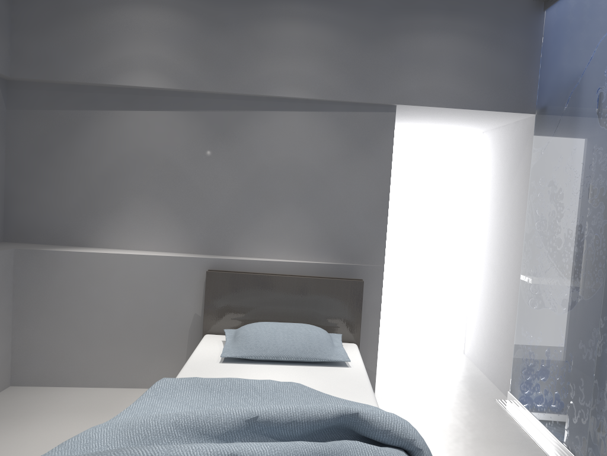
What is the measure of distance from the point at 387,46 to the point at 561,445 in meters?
2.64

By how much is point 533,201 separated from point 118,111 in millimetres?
2851

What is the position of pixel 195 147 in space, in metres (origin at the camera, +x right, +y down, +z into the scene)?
(-0.74, -0.55, 3.59)

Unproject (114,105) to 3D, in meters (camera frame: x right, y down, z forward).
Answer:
(-1.28, -0.83, 3.57)

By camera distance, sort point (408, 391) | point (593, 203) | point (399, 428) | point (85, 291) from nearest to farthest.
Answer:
point (399, 428), point (593, 203), point (85, 291), point (408, 391)

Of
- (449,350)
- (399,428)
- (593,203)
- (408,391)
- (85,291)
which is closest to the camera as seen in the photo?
(399,428)

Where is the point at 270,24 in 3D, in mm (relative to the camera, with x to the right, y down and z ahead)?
(-217, -1340, 3469)

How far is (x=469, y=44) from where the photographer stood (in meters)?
3.52

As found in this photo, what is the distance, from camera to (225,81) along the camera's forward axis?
137 inches

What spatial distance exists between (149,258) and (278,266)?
0.85 m

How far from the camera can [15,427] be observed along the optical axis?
9.40ft

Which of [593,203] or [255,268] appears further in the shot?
[255,268]

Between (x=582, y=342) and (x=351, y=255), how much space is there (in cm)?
149

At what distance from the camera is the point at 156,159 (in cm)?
359

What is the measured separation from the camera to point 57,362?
3.44 meters

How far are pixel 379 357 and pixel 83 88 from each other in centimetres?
312

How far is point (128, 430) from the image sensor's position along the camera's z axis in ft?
6.10

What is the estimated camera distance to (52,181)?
360 centimetres

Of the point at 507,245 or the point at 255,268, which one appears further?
the point at 507,245

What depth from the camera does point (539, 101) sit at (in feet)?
11.5

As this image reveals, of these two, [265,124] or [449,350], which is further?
[449,350]

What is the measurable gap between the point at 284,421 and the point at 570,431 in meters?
1.84

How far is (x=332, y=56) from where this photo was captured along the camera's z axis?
11.5ft
